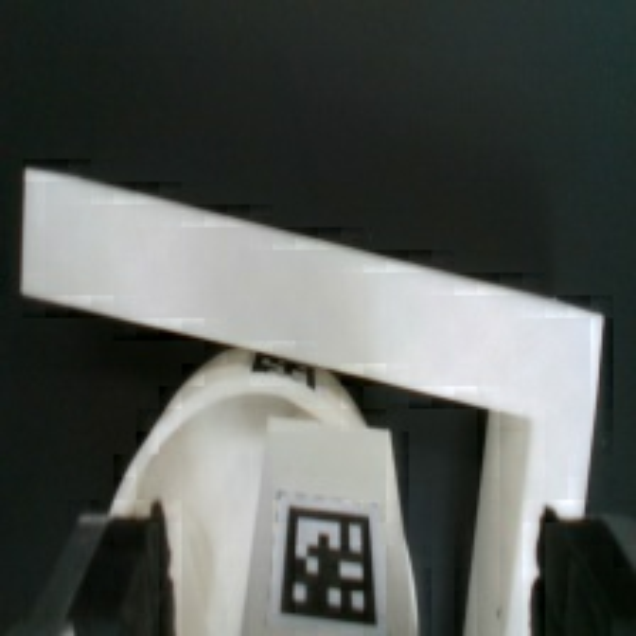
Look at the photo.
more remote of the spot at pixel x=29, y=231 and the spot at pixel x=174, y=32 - The spot at pixel x=174, y=32.
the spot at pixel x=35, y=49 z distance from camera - 152 millimetres.
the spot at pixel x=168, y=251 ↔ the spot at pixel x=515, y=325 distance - 103 millimetres.
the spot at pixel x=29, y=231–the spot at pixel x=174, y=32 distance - 59 millimetres.
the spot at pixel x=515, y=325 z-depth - 135 millimetres.
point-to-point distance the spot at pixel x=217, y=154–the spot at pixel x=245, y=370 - 49 millimetres.
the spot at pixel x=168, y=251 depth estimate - 127 millimetres.
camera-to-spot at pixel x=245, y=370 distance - 135 millimetres.
